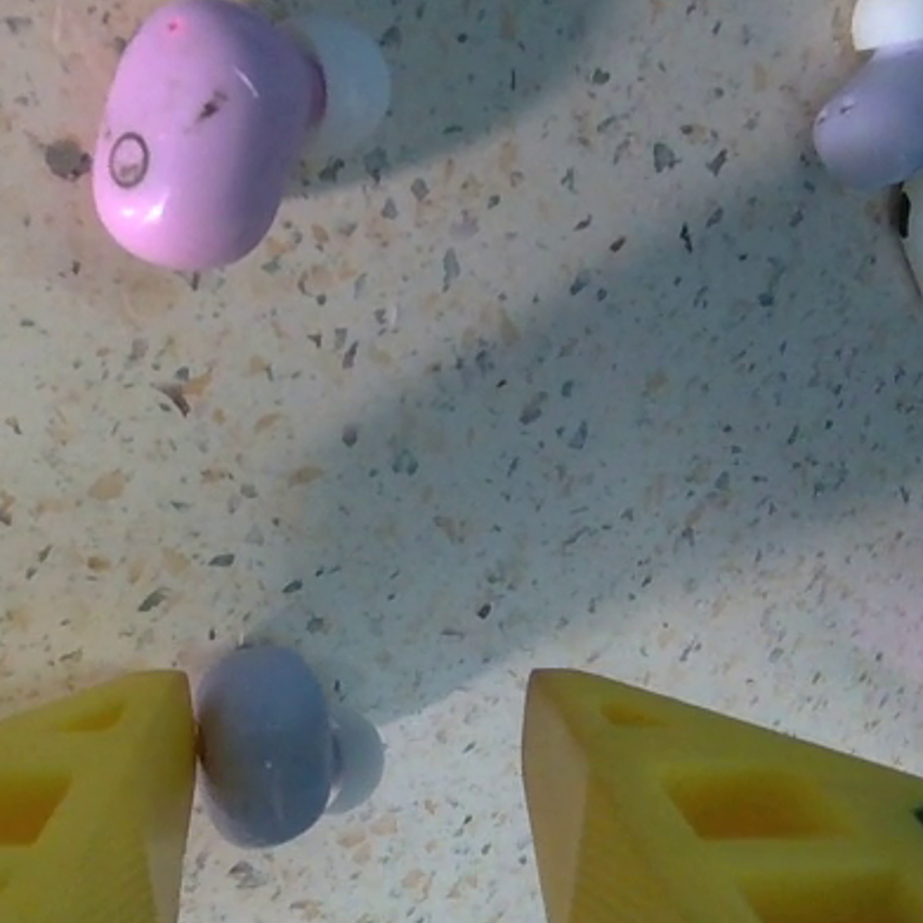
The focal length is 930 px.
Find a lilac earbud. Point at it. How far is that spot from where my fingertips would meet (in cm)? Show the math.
Where the fingertips would meet: at (359, 718), depth ~ 9.3 cm
Lilac earbud: at (218, 100), depth ~ 6.8 cm
Forward = object depth - fingertip depth = 6.8 - 9.3 = -2.5 cm
Right of the fingertips ~ -1.1 cm
Down from the fingertips ~ -5.5 cm
Straight-line distance = sqrt(forward**2 + right**2 + down**2) = sqrt((-2.5)**2 + (-1.1)**2 + (-5.5)**2) = 6.1 cm
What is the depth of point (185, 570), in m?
0.10
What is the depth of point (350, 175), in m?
0.09
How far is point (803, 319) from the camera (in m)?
0.14
